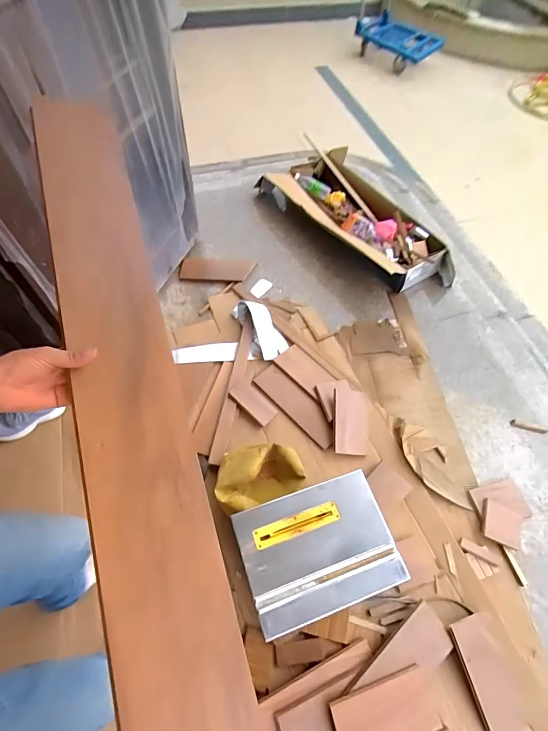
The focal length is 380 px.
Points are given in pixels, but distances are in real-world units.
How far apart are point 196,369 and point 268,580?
81.0cm

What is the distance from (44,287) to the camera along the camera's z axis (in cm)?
103.3

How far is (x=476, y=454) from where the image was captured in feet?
4.408

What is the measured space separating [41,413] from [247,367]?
0.717 m

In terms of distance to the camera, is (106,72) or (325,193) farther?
(325,193)

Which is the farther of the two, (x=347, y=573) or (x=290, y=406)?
(x=290, y=406)

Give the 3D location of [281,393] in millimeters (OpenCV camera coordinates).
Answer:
(30, 106, 1430)

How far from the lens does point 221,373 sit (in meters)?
1.484

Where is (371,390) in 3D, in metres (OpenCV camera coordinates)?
(0.372, 0.094, 1.440)

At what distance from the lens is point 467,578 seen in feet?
3.760

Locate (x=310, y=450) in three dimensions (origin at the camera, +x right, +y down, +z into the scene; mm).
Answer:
(127, 300, 1336)

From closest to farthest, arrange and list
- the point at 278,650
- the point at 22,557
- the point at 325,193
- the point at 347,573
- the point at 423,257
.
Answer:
the point at 22,557 < the point at 347,573 < the point at 278,650 < the point at 423,257 < the point at 325,193

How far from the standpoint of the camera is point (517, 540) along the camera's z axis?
3.948 ft

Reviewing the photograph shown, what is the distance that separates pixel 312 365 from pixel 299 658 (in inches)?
36.52

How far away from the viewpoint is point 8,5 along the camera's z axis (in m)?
0.698

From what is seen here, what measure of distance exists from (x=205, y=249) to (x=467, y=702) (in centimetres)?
189.7

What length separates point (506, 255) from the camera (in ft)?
6.570

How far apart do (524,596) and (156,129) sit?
6.252ft

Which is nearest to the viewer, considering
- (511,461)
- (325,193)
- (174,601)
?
(174,601)

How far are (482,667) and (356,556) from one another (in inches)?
18.57

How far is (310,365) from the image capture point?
4.909 ft

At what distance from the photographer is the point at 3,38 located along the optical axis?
2.393 ft

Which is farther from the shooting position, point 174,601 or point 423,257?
point 423,257
